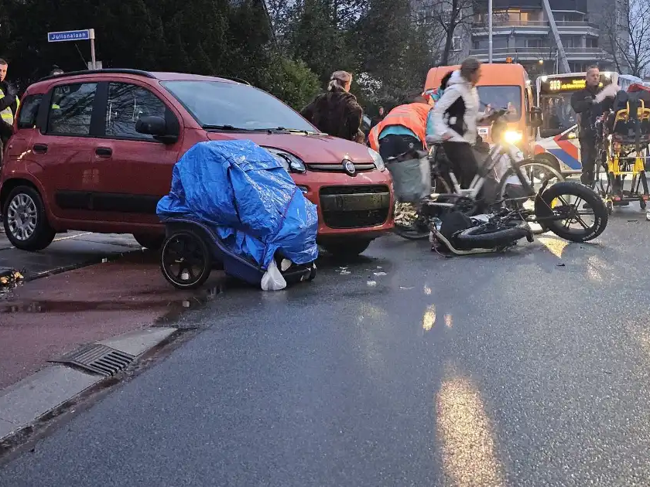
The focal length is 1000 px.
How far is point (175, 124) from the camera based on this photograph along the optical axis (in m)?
9.04

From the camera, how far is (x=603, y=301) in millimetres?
6891

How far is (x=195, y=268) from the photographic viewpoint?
795cm

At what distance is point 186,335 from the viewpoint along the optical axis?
243 inches

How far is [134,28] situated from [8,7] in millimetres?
3238

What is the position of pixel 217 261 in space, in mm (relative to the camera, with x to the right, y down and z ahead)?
(-858, 144, 7910)

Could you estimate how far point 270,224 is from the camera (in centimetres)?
772

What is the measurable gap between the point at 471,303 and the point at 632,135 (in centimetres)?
808

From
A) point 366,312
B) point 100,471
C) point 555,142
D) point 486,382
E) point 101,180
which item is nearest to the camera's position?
point 100,471

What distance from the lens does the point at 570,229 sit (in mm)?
10391

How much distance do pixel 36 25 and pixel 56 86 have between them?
14815 millimetres

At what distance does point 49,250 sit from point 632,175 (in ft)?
27.4

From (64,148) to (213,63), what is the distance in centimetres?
1537

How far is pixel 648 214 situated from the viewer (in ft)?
45.7

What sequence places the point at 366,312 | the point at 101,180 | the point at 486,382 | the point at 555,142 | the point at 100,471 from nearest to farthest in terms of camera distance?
1. the point at 100,471
2. the point at 486,382
3. the point at 366,312
4. the point at 101,180
5. the point at 555,142

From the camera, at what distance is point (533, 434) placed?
4004 millimetres

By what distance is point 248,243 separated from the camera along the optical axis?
784cm

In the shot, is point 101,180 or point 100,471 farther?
point 101,180

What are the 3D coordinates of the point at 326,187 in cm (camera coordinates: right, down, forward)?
(2, -49, 867)

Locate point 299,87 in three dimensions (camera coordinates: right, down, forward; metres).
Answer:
(-0.70, -4.34, 27.70)

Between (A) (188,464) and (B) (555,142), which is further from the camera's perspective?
(B) (555,142)

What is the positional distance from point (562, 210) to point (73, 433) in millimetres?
7015

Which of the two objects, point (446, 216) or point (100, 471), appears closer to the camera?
point (100, 471)
